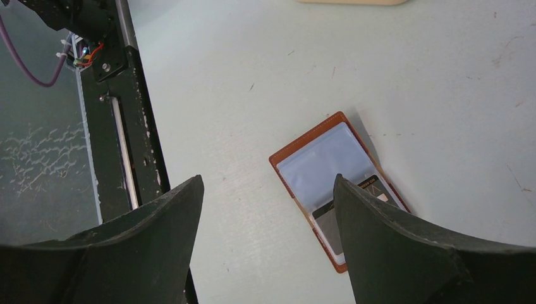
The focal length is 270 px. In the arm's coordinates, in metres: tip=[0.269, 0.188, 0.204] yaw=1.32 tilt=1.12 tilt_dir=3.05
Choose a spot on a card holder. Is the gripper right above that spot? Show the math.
Card holder: pixel (328, 152)
Spot straight below the gripper: (317, 196)
Error right in the picture ≈ 0.016 m
Error up in the picture ≈ 0.051 m
Picture right, in the arm's axes = (cos(yaw), sin(yaw)) = (cos(1.32), sin(1.32)) = (0.248, 0.969)
Picture up, in the arm's axes = (-sin(yaw), cos(yaw)) = (-0.969, 0.248)
Move = error right × picture right + error up × picture up = 0.016 × (0.248, 0.969) + 0.051 × (-0.969, 0.248) = (-0.045, 0.028) m
Target = tip + move = (0.269, 0.188) + (-0.045, 0.028) = (0.224, 0.216) m
Length of the move = √((-0.045)² + 0.028²) = 0.053 m
Lined up (within 0.02 m)? 0.053 ≥ 0.02, so no
